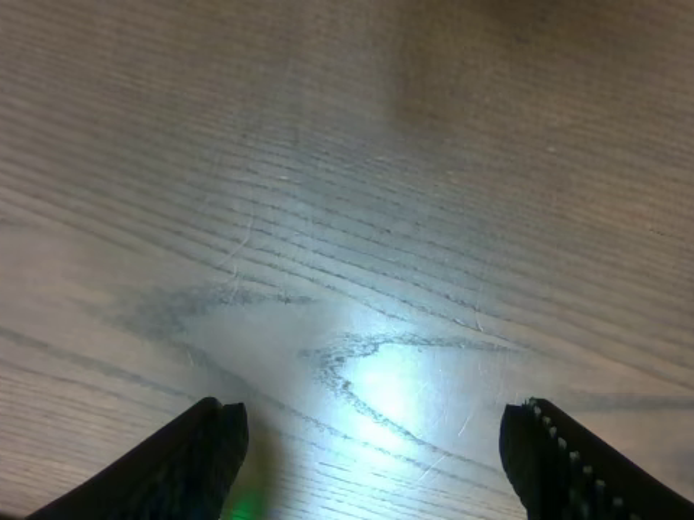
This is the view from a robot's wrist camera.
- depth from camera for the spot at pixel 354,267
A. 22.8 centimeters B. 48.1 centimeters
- A. 22.8 centimeters
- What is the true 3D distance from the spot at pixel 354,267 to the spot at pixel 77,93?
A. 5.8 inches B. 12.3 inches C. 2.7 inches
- A. 5.8 inches
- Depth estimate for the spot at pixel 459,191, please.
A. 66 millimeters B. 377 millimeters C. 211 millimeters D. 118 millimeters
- C. 211 millimeters
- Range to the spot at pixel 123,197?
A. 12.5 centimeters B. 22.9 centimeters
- B. 22.9 centimeters
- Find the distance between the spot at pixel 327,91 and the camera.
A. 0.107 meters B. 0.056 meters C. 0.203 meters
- C. 0.203 meters
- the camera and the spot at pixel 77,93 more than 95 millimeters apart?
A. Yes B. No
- A. Yes
